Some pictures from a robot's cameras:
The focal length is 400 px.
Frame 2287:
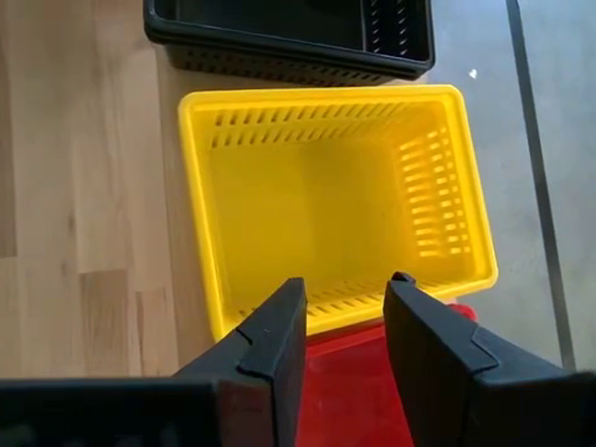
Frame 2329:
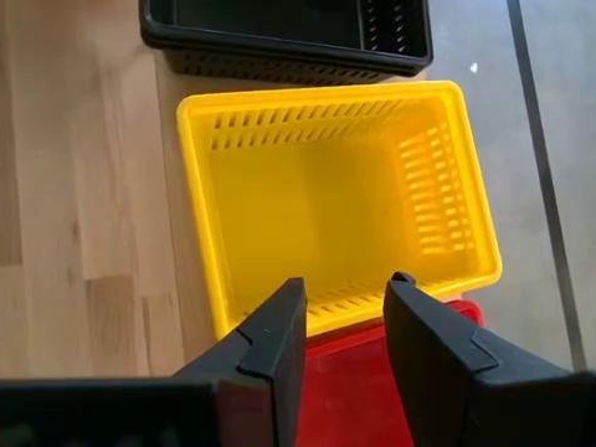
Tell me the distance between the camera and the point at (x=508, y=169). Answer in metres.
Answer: 1.585 meters
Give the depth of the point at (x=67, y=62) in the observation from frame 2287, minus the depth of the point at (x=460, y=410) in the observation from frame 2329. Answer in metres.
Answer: 0.299 meters
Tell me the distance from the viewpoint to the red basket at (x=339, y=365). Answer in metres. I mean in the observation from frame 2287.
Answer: 0.255 meters
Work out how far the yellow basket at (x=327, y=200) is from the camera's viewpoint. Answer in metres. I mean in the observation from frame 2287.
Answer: 0.272 meters
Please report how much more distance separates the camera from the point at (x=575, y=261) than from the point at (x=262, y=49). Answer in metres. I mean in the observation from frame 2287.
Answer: 1.344 meters
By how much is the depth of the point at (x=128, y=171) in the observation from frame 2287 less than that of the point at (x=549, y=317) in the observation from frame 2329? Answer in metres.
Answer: 1.186 meters
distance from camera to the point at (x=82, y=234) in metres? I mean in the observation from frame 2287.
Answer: 0.352 meters
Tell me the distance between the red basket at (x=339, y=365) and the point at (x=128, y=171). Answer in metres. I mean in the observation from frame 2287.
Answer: 0.255 meters
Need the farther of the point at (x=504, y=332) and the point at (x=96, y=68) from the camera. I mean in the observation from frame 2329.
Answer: the point at (x=504, y=332)
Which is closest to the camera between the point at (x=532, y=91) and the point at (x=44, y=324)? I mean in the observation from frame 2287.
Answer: the point at (x=44, y=324)
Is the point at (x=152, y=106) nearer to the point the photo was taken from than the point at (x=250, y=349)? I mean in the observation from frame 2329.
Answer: no
